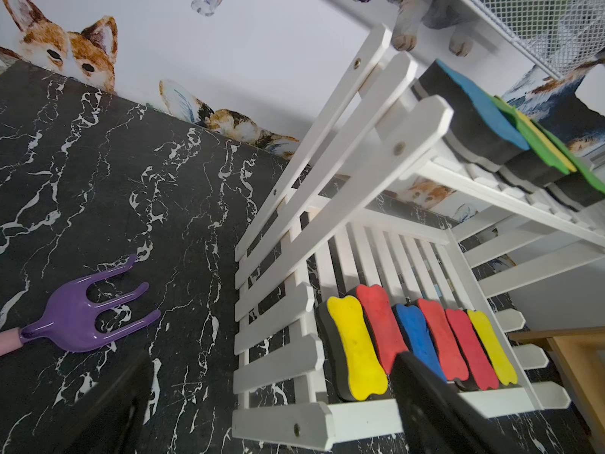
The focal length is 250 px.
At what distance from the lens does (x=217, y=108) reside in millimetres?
464

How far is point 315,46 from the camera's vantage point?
412mm

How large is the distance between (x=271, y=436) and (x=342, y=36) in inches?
19.24

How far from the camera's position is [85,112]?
35.0 cm

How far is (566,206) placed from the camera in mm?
210

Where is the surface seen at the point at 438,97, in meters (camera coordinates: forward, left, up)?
(0.123, -0.061, 0.055)

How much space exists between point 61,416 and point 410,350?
1.008ft

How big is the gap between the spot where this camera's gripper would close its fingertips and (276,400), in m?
0.247

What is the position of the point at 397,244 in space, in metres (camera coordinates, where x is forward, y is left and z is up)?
(0.344, -0.119, -0.021)

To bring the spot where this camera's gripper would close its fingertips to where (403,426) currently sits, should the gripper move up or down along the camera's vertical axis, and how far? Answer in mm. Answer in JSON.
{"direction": "down", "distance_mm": 20}

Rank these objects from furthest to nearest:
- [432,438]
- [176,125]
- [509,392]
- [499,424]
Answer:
1. [499,424]
2. [176,125]
3. [509,392]
4. [432,438]

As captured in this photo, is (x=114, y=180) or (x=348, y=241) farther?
(x=114, y=180)

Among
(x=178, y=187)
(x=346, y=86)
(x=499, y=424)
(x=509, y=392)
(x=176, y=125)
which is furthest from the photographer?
(x=499, y=424)

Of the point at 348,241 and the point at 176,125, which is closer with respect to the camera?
the point at 348,241

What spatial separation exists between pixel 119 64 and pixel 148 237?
0.962 ft

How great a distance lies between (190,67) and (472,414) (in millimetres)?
504

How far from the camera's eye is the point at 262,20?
1.222ft

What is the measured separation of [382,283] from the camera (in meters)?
0.307

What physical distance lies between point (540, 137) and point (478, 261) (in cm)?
22.2

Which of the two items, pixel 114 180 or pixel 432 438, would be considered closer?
pixel 432 438

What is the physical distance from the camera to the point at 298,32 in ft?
1.285

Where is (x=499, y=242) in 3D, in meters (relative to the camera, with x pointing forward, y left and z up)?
(0.356, -0.248, -0.018)

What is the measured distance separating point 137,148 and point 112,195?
93 millimetres

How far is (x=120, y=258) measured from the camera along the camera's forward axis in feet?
0.918

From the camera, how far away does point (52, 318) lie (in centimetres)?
21.3

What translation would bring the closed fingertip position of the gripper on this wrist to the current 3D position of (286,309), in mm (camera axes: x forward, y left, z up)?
(116, 3, -15)

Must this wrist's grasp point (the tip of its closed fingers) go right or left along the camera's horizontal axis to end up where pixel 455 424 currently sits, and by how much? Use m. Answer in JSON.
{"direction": "right", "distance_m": 0.052}
